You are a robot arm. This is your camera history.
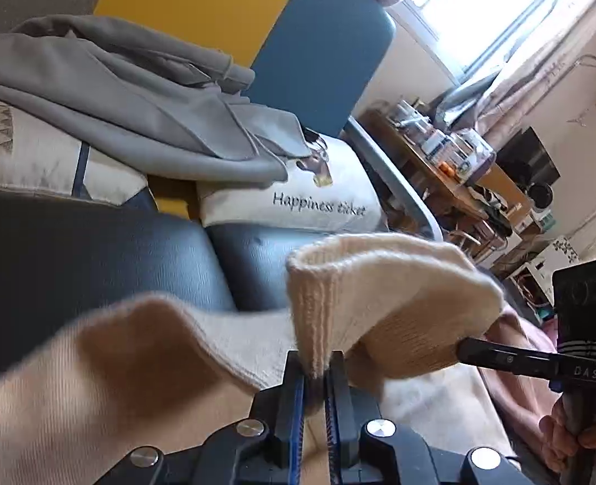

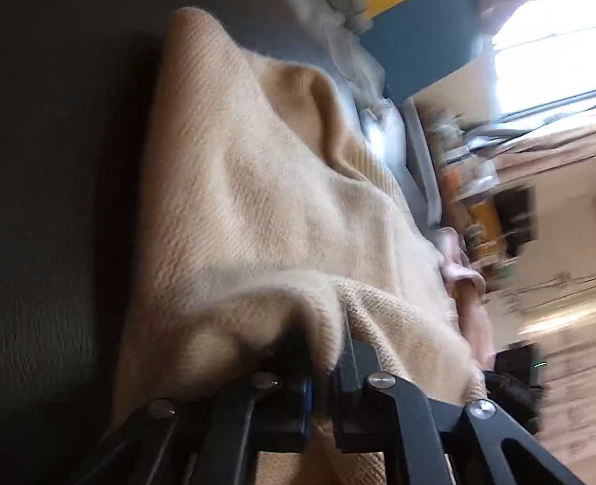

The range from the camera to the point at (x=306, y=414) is 75 mm.
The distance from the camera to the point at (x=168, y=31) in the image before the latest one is 549 mm.
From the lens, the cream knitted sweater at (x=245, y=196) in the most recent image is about 126 mm away.
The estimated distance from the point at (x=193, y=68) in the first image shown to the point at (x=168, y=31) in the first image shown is 126 mm.
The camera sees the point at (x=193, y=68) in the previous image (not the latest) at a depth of 538 mm.
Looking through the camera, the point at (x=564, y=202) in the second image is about 2394 mm away.
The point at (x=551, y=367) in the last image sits 2281 mm from the camera.
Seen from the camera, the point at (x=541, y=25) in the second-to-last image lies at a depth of 1118 mm.
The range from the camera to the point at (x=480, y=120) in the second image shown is 1528 mm.
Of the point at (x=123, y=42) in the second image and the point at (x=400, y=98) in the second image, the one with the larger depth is the point at (x=400, y=98) in the second image.
